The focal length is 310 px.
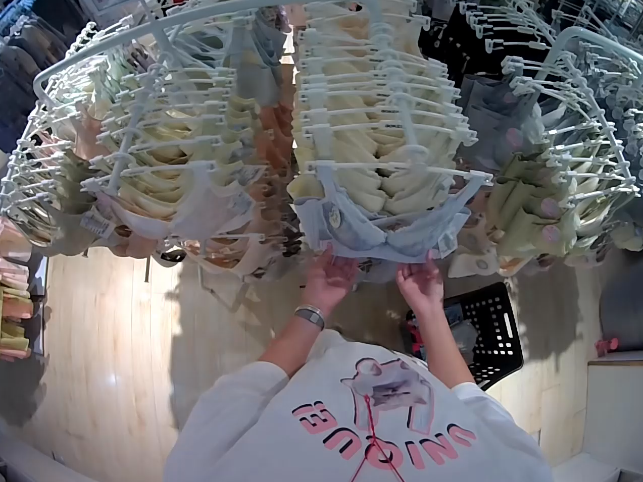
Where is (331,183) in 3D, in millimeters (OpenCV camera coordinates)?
(15, -81, 438)

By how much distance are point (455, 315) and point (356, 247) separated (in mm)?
1034

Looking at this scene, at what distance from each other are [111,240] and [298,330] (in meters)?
0.519

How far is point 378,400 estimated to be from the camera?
33.9 centimetres

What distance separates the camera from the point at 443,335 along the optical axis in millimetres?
516

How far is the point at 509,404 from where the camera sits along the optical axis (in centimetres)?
126.6

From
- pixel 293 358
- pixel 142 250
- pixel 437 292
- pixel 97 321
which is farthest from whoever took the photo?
pixel 97 321

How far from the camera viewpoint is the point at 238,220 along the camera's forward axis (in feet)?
1.996

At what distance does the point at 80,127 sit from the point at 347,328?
1373 millimetres

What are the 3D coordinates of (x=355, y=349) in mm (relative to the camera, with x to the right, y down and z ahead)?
(54, 171, 469)

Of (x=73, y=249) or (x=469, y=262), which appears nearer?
(x=73, y=249)

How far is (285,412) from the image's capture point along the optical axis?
305mm

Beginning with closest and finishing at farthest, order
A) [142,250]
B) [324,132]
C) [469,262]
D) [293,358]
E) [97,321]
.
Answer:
[324,132] < [293,358] < [469,262] < [142,250] < [97,321]

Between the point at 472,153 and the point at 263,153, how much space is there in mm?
596

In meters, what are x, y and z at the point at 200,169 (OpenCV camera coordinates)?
(-0.179, -0.106, 0.430)

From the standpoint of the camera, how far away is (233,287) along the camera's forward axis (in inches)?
61.62

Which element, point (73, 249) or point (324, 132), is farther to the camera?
point (73, 249)

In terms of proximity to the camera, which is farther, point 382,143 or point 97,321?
point 97,321

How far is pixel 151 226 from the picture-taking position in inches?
19.47

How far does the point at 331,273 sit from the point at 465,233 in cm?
47.0

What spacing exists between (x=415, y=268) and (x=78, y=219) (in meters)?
0.744

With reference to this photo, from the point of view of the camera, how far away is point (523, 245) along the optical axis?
54.0 cm

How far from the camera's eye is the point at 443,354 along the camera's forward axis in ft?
1.625
